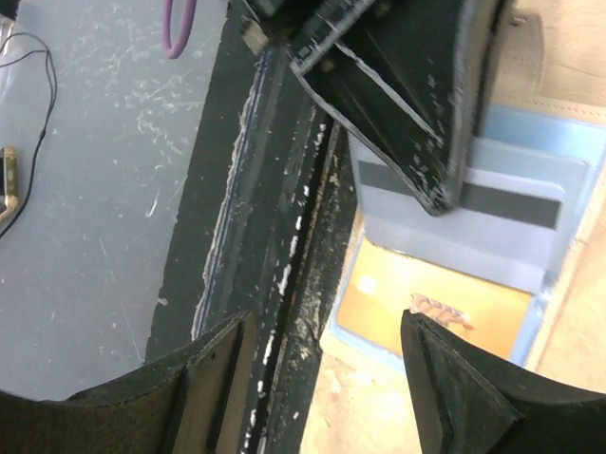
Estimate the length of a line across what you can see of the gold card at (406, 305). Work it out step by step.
Actual span ~ 8.7 cm
Opposite edges: (346, 286), (514, 341)
Span in the image = sqrt((514 - 346)**2 + (341 - 286)**2) = 177 px
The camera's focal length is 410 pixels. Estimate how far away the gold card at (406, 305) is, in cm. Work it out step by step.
Depth = focal length * actual span / span in the image = 410 * 8.7 / 177 = 20.2 cm
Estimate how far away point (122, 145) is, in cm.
36.0
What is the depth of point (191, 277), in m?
0.296
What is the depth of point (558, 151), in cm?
18.1
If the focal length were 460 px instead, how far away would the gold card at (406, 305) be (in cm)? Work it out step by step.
Depth = focal length * actual span / span in the image = 460 * 8.7 / 177 = 22.6 cm
